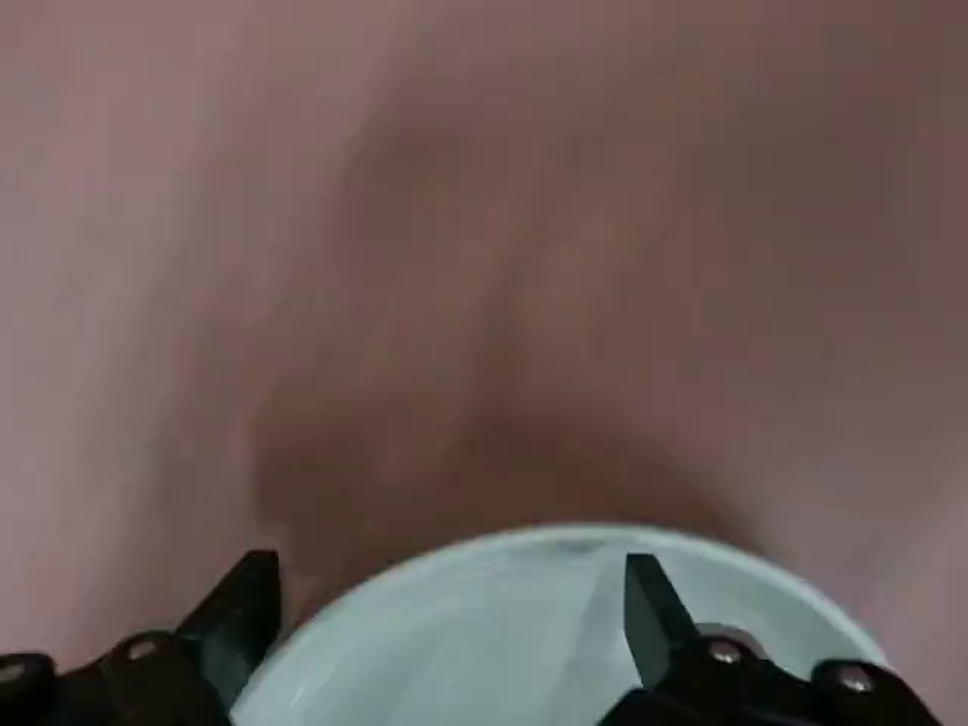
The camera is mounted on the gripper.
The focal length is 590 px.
1. If I'm the end effector, what's the offset to the green plate at [515, 649] from my fingertips (m)? Answer in JSON. Positive means right and down and forward.
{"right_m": 0.016, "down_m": 0.024, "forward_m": -0.002}
